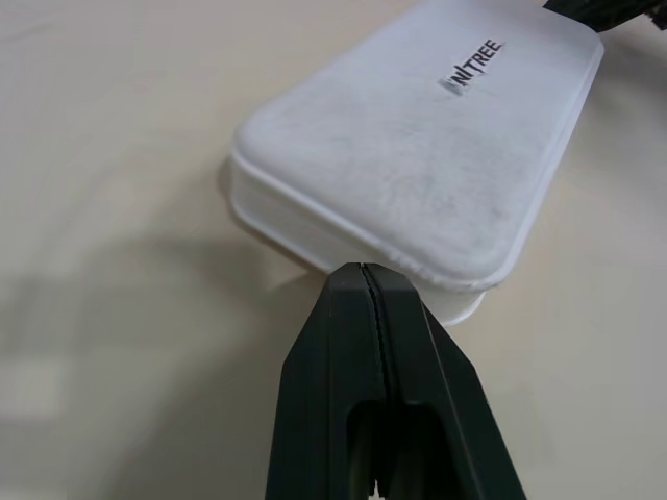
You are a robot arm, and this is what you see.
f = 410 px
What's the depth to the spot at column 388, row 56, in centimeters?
14.0 centimeters
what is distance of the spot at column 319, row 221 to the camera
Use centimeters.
10.2 centimeters
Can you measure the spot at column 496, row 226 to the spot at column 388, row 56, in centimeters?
7.6 centimeters
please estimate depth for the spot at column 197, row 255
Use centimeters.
11.9 centimeters
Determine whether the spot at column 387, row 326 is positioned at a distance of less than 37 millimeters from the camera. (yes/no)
No
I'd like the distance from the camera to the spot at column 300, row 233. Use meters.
0.111 meters
